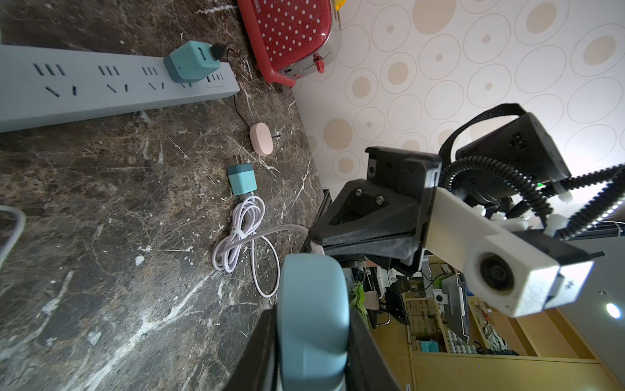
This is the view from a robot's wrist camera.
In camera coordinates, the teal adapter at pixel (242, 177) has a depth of thirty-five centimetres.
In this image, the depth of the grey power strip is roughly sixteen centimetres.
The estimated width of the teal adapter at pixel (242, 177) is four centimetres.
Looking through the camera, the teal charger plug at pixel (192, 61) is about twenty-four centimetres away.
